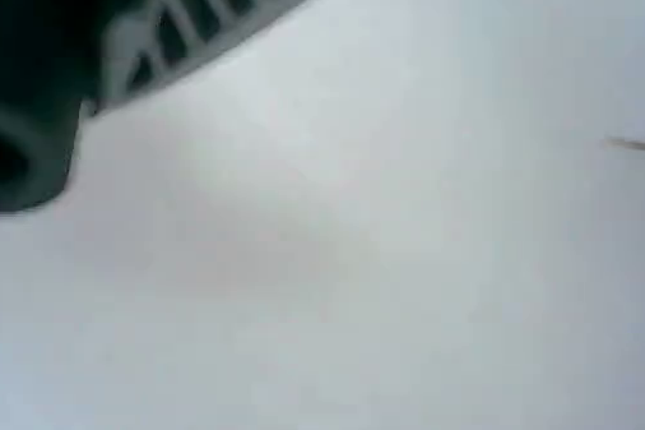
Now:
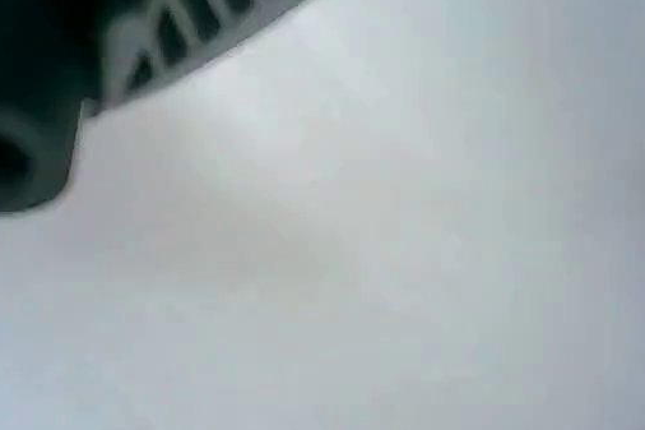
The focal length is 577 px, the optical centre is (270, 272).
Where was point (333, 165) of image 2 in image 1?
[394, 148]
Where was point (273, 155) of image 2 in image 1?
[335, 134]
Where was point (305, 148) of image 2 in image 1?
[368, 129]
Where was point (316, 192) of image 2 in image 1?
[374, 175]
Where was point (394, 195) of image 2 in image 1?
[452, 184]
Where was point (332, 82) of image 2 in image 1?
[404, 63]
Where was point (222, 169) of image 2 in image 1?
[281, 145]
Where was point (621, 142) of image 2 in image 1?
out of view
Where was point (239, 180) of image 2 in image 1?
[296, 158]
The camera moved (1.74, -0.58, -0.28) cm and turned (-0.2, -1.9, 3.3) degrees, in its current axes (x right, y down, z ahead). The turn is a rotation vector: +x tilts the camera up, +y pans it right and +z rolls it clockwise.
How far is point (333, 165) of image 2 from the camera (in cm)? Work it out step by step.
In image 1: (394, 148)
Lens distortion: small
Corrected for the turn = (394, 148) rotated by (0.2, 1.9, -3.3) degrees = (407, 137)
Disparity in x = 407 − 333 = 74 px
Pixels from centre = 407 − 270 = 137 px
Depth = (focal length × move right − pixels from centre × move ahead) ÷ disparity = (577 × 1.74 − 137 × (-0.28)) ÷ 74 = (1003.98 − (-38.36)) ÷ 74 = 1042.34 ÷ 74 = 14.1 cm
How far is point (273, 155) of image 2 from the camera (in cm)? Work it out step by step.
In image 1: (335, 134)
Lens distortion: small
Corrected for the turn = (335, 134) rotated by (0.2, 1.9, -3.3) degrees = (346, 127)
Disparity in x = 346 − 273 = 73 px
Pixels from centre = 346 − 270 = 76 px
Depth = (focal length × move right − pixels from centre × move ahead) ÷ disparity = (577 × 1.74 − 76 × (-0.28)) ÷ 73 = (1003.98 − (-21.28)) ÷ 73 = 1025.26 ÷ 73 = 14.0 cm
